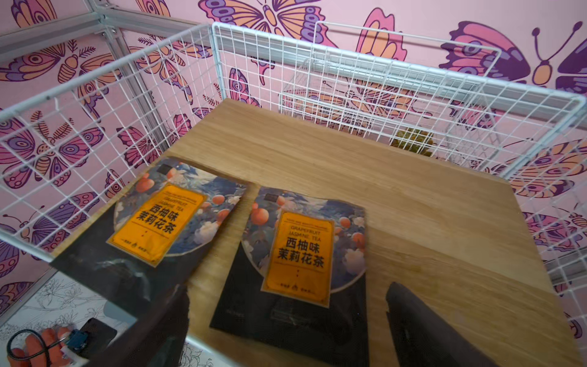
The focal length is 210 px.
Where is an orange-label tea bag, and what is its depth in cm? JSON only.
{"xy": [300, 257], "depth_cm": 12.6}
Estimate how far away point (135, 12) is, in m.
0.464
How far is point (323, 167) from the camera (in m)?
0.179
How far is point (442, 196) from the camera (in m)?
0.168
